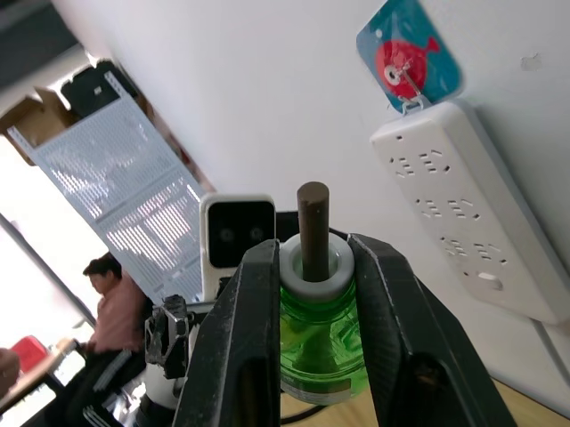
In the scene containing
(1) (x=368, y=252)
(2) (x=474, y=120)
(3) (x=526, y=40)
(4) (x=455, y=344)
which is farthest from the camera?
(2) (x=474, y=120)

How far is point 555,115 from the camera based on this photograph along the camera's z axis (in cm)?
16.7

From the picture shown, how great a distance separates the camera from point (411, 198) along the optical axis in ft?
0.864

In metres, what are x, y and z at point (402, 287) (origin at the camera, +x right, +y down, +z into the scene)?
(0.023, 0.015, 0.071)

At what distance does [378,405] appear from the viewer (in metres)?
0.071

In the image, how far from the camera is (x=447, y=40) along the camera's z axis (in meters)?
0.189

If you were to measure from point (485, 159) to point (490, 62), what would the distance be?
0.178ft

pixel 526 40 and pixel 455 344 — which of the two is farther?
pixel 526 40

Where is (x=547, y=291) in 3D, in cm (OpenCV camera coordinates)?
(16.5, 4.8, 21.9)

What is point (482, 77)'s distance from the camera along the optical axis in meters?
0.185

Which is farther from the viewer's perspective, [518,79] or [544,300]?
[544,300]

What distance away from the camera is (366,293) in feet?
0.264

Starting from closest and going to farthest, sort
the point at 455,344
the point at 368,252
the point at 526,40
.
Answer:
the point at 455,344, the point at 368,252, the point at 526,40

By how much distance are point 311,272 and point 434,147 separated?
0.160 metres

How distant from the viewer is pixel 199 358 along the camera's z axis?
0.202 ft

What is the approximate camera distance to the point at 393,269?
0.076 metres

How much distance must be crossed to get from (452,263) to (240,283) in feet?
0.793

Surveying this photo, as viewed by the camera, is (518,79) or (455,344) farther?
(518,79)

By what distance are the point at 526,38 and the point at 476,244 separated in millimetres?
130

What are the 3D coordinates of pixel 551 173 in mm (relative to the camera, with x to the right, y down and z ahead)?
(143, -22, 186)

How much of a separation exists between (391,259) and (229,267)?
0.151 m

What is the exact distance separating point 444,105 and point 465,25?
0.042m

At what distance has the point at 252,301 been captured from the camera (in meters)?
0.069
